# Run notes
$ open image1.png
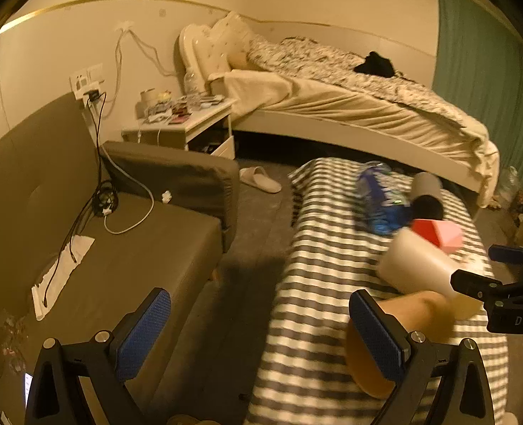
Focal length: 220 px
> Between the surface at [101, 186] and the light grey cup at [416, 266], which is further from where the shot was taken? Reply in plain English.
the surface at [101, 186]
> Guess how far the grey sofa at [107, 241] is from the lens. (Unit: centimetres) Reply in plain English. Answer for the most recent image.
The grey sofa at [107, 241] sits about 52.8 centimetres away.
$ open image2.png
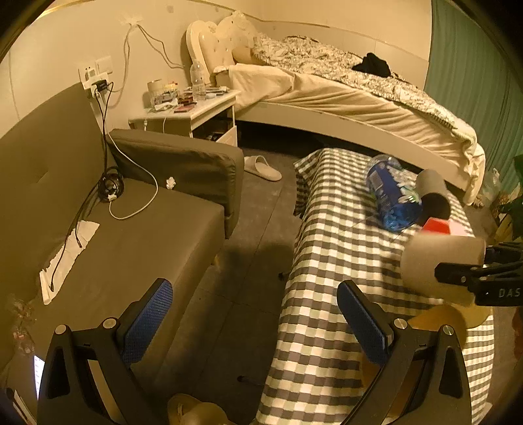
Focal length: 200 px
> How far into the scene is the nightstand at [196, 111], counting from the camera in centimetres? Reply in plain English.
68.0 centimetres, roughly.
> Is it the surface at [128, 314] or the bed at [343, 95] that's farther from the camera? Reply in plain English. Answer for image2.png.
The bed at [343, 95] lies farther out.
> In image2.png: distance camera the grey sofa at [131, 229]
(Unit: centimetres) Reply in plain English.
Roughly 49.7 centimetres.
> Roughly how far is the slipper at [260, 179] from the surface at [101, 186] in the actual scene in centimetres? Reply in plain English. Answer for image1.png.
Around 83.1 centimetres.
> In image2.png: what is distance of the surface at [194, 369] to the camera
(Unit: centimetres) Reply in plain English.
Around 52.2 centimetres.
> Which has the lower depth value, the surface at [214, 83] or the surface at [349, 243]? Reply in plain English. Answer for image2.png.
Should be the surface at [349, 243].
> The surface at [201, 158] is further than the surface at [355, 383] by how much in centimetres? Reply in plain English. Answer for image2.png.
It's 39.4 centimetres farther away.
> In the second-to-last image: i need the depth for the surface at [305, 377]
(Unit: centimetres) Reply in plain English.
Maybe 15.7 centimetres.
